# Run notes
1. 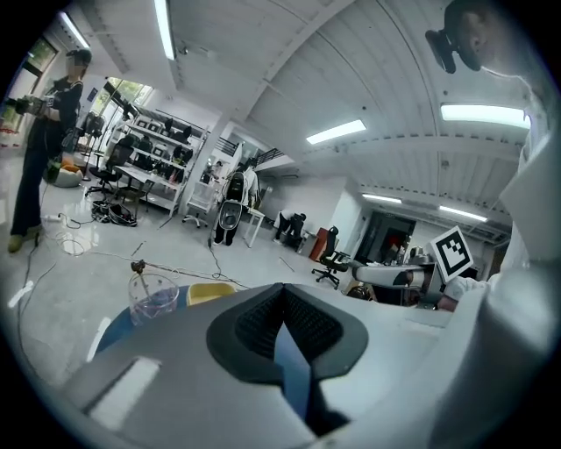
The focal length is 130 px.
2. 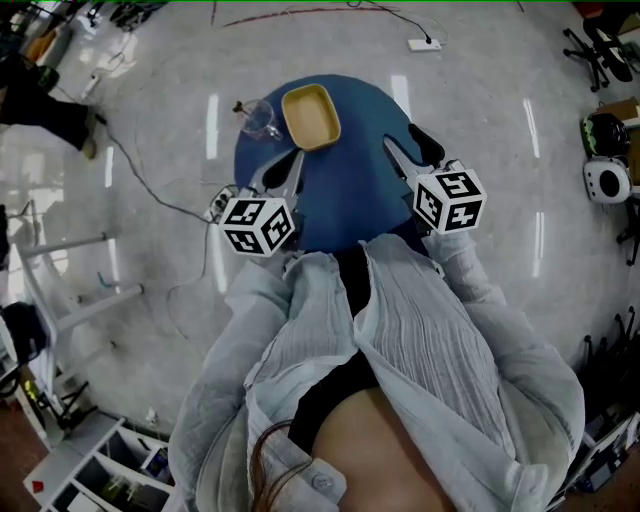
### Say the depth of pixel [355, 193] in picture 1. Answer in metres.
About 4.19 metres.

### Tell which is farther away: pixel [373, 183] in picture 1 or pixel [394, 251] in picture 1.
Pixel [373, 183] in picture 1, it's more distant.

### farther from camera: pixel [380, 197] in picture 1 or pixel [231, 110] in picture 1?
I think pixel [380, 197] in picture 1.

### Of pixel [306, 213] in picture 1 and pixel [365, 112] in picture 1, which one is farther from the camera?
Pixel [306, 213] in picture 1 lies farther out.

